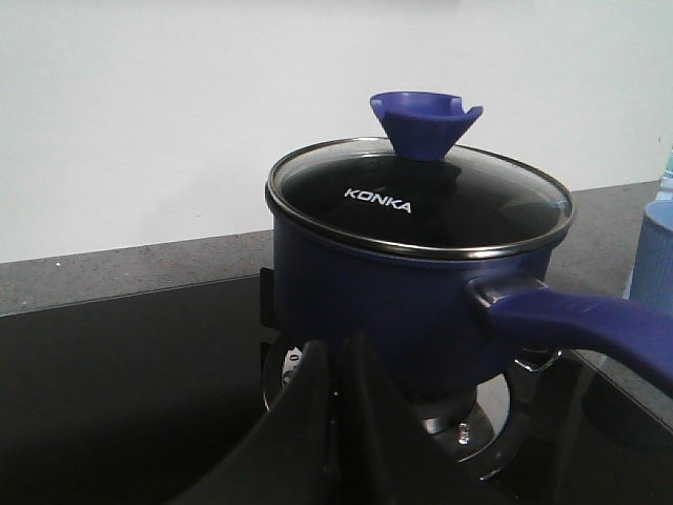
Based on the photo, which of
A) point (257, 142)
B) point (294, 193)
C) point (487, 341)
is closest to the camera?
point (487, 341)

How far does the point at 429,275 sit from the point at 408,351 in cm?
4.4

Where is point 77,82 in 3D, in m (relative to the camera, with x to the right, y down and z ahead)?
(-0.217, -0.124, 0.437)

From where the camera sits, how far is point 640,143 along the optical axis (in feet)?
2.437

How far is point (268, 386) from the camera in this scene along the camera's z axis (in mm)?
339

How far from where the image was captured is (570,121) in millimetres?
673

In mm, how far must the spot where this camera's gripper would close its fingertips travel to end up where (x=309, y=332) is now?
155

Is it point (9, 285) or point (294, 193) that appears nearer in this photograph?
point (294, 193)

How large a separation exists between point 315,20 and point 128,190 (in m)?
0.240

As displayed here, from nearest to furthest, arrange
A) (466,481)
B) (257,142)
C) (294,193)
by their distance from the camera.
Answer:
(466,481)
(294,193)
(257,142)

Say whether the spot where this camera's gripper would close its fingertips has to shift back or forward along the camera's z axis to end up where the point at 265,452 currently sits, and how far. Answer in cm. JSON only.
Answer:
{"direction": "back", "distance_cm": 4.5}

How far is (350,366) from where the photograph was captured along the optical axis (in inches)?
3.89

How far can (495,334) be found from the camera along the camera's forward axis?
228 millimetres

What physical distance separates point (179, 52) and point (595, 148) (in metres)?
0.554

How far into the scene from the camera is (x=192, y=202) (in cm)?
52.1

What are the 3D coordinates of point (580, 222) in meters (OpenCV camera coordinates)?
(0.281, -0.011, 0.602)

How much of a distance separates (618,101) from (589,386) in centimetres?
47.6

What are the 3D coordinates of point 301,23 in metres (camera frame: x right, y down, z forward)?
(-0.034, -0.196, 0.492)

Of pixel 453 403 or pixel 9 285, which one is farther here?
pixel 9 285

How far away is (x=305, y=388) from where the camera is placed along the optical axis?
0.090 m

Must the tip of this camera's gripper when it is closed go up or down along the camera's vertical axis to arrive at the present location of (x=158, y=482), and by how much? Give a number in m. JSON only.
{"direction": "down", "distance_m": 0.103}

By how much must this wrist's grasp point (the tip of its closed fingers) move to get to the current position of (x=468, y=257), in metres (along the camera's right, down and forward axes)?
(0.056, -0.022, 0.105)

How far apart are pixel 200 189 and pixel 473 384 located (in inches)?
13.72

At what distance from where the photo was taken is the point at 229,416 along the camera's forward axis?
0.330 metres

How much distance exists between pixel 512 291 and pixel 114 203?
0.394 metres

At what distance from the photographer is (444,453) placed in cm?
7.3

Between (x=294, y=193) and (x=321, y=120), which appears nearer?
(x=294, y=193)
